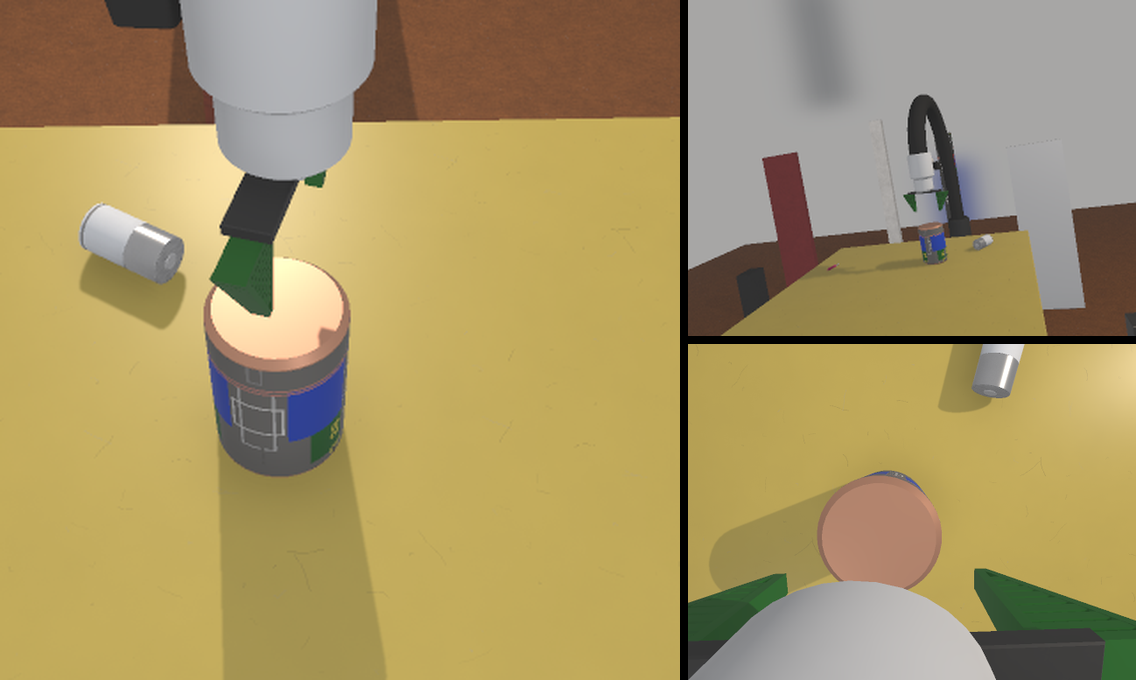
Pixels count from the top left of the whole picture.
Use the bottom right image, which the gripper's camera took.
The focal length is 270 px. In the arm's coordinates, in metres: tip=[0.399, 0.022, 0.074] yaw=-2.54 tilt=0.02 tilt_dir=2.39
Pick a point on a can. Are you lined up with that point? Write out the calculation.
Can: at (879, 531)
Spot straight below the gripper: (886, 549)
Error right in the image: about -0.003 m
Error up in the image: about 0.011 m
Image right, in the arm's axes = (cos(yaw), sin(yaw)) = (cos(-2.54), sin(-2.54)) = (-0.824, -0.566)
Image up, in the arm's axes = (-sin(yaw), cos(yaw)) = (0.566, -0.824)
Move = error right * image right + error up * image up = -0.003 * (-0.824, -0.566) + 0.011 * (0.566, -0.824) = (0.009, -0.007) m
New position = tip + move = (0.399, 0.022) + (0.009, -0.007) = (0.408, 0.015) m
Distance to move = sqrt(0.009^2 + (-0.007)^2) = 0.011 m
Lined up (within 0.02 m)? 0.011 < 0.02, so yes
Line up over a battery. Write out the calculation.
Battery: at (997, 370)
Spot straight below the gripper: (886, 549)
Error right in the image: about 0.087 m
Error up in the image: about 0.121 m
Image right, in the arm's axes = (cos(yaw), sin(yaw)) = (cos(-2.54), sin(-2.54)) = (-0.824, -0.566)
Image up, in the arm's axes = (-sin(yaw), cos(yaw)) = (0.566, -0.824)
Move = error right * image right + error up * image up = 0.087 * (-0.824, -0.566) + 0.121 * (0.566, -0.824) = (-0.003, -0.149) m
New position = tip + move = (0.399, 0.022) + (-0.003, -0.149) = (0.396, -0.127) m
Distance to move = sqrt((-0.003)^2 + (-0.149)^2) = 0.149 m
Already lined up (within 0.02 m)? 0.149 >= 0.02, so no
